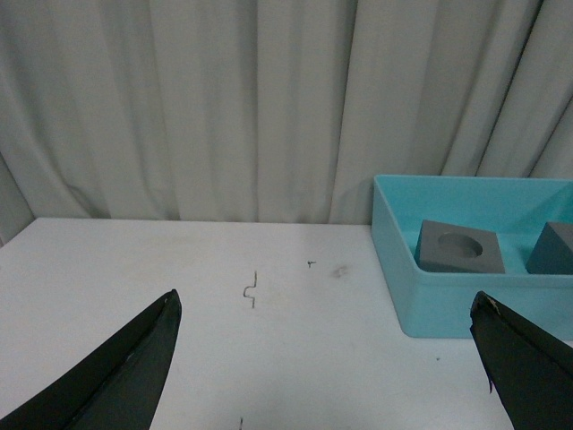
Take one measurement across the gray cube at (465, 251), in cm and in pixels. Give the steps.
Real size ≈ 9.2 cm
Edge pixels: (417, 243), (501, 258)
Size in the image = sqrt((501 - 417)^2 + (258 - 243)^2) = 85 px
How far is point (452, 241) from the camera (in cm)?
43.8
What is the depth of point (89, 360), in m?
0.072
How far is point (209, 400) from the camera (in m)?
0.344
